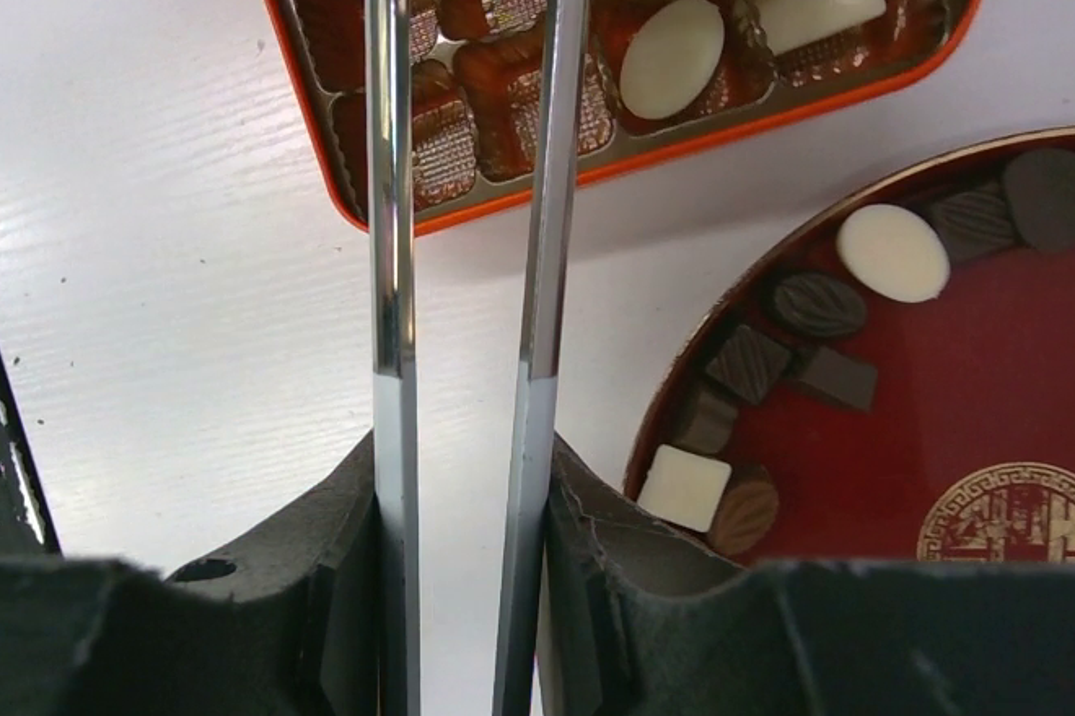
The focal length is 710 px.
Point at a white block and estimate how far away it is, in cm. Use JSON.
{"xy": [688, 479], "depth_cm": 25.5}
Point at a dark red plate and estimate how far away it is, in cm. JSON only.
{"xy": [999, 462], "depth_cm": 25.7}
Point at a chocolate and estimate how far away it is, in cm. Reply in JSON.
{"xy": [1061, 186], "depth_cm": 22.7}
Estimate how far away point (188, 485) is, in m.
0.303
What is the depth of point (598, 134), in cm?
22.0
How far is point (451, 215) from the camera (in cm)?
22.5
